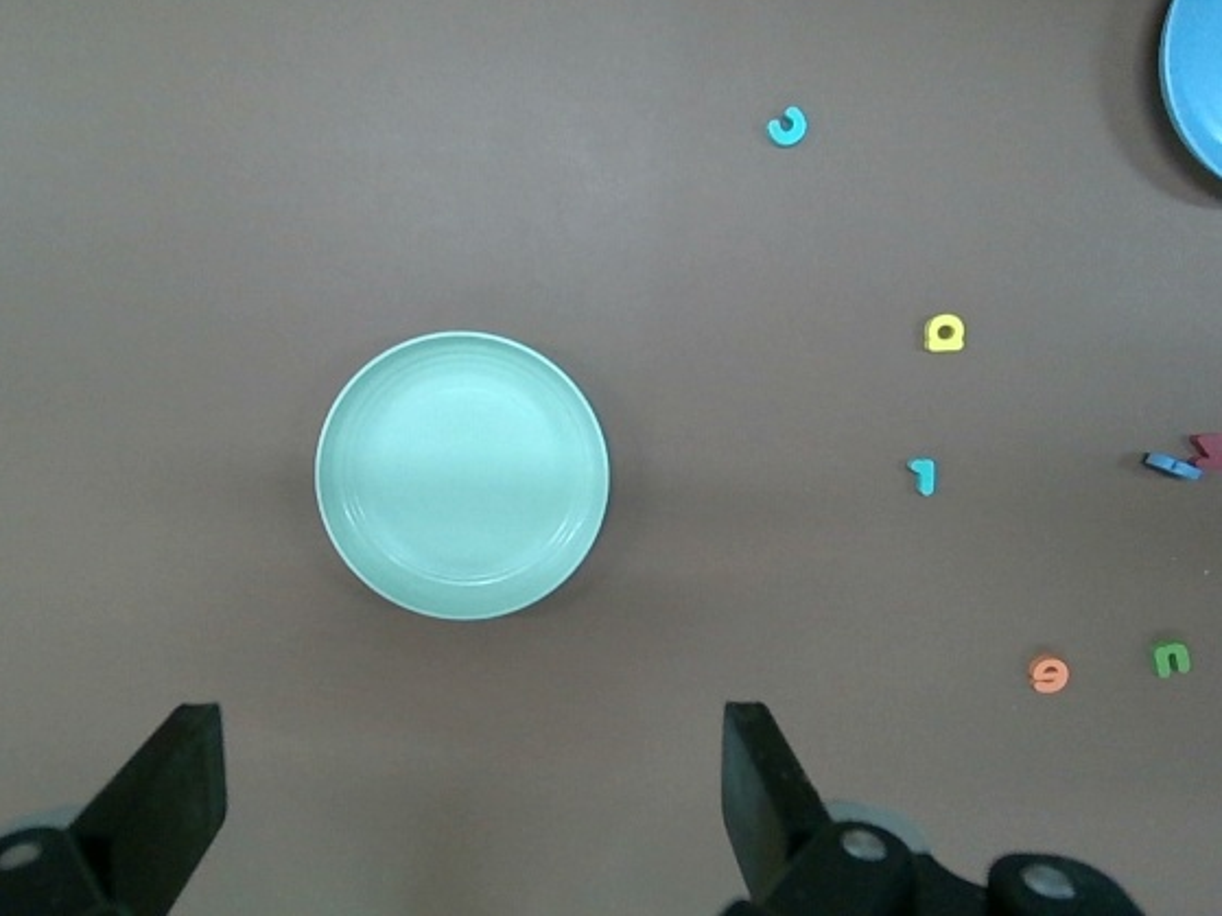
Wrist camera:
The green plate at pixel x=462, y=468 — how wide is it in reality?
197 mm
Guess how far the green plate at pixel x=462, y=468 is from the lens.
591 mm
